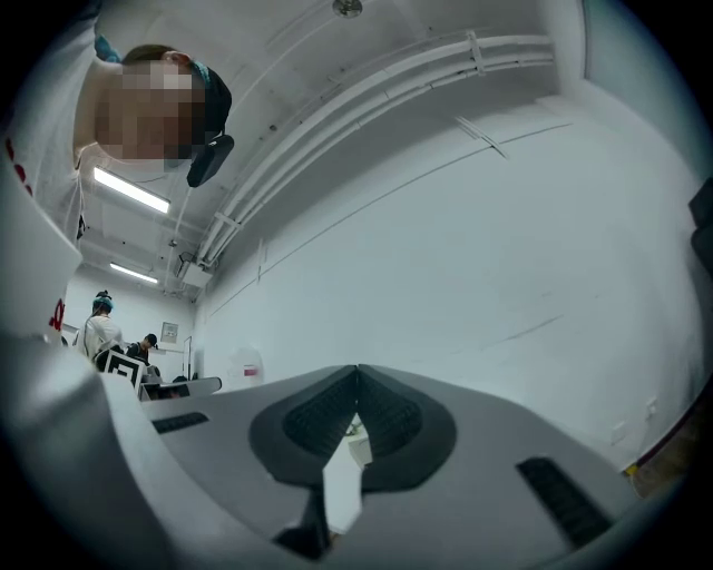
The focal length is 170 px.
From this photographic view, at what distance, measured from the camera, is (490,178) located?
693mm

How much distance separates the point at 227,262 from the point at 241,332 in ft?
5.34

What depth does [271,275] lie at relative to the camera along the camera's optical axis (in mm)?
1548

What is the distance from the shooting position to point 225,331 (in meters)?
1.93

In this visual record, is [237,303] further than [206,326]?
No

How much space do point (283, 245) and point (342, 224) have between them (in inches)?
28.99

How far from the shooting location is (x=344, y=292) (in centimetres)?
101.7

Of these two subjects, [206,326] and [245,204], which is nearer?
[245,204]

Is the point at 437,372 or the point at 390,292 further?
the point at 390,292

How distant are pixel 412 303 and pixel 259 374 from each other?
142.5 centimetres

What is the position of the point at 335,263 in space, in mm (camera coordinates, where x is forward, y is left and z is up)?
(1122, 148, 135)

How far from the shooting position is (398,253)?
894 mm

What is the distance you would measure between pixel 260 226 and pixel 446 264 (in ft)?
7.71

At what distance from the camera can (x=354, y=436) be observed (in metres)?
0.61

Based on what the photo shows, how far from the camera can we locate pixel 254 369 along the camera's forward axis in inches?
48.68

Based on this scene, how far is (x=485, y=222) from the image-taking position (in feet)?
2.23

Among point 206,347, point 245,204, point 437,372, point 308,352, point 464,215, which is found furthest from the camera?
point 206,347

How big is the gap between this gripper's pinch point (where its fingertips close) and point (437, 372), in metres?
0.72

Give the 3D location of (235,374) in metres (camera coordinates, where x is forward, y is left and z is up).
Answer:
(1.112, 1.012, -0.759)

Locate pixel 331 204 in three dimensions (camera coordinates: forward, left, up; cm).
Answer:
(134.0, 22.4, 67.0)

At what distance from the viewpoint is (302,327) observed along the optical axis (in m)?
1.13

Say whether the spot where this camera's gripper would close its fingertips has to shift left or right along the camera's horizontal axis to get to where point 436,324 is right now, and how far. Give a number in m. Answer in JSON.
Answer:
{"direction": "right", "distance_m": 0.356}

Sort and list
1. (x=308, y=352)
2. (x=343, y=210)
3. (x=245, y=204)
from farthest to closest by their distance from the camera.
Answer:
(x=245, y=204) > (x=343, y=210) > (x=308, y=352)

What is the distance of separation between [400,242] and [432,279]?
0.28m

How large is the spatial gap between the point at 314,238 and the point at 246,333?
49.00 inches

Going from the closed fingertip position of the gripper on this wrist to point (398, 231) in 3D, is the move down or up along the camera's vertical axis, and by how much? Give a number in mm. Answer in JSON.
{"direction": "up", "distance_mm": 354}

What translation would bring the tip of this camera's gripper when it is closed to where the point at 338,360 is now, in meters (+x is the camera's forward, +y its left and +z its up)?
(0.807, 0.107, -0.390)
